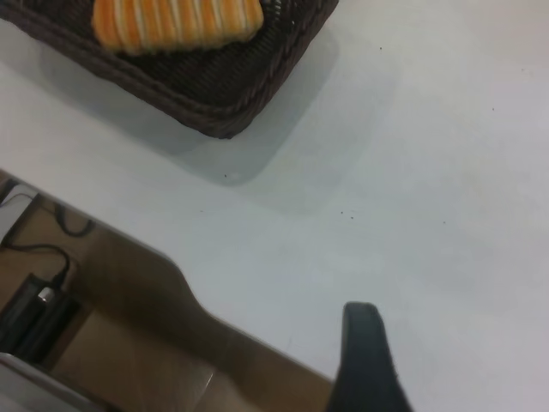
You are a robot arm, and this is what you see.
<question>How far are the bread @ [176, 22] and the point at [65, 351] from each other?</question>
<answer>1125mm</answer>
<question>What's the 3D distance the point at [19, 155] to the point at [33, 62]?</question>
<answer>99mm</answer>
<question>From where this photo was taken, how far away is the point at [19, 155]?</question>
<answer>464mm</answer>
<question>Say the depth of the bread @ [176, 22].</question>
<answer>452mm</answer>
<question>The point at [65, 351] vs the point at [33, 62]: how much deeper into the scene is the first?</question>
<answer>845mm</answer>
